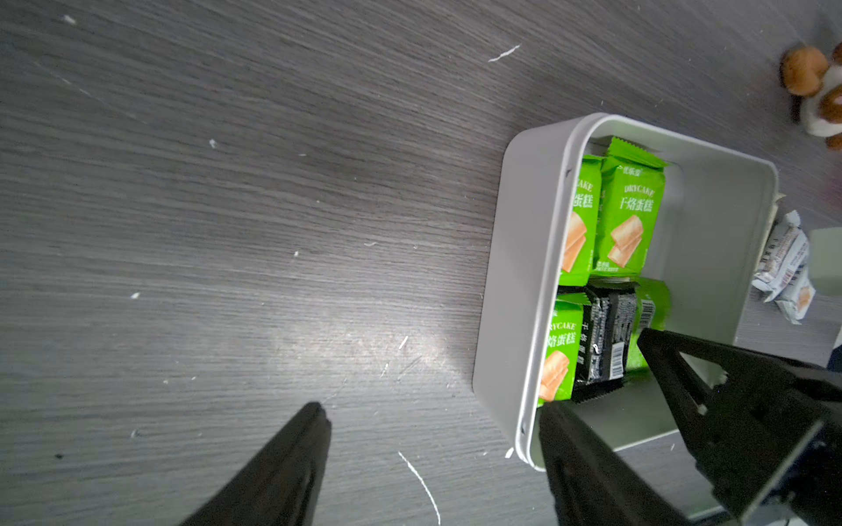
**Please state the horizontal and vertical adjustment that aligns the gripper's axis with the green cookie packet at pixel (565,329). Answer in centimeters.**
Move the gripper 8.9 cm right and 3.4 cm down.

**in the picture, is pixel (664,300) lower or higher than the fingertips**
In the picture, pixel (664,300) appears higher than the fingertips.

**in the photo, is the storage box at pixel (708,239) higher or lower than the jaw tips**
In the photo, the storage box at pixel (708,239) appears higher than the jaw tips.

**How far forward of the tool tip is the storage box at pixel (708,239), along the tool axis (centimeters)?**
About 14.8 cm.

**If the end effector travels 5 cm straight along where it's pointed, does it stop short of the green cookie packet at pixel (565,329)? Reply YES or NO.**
YES.

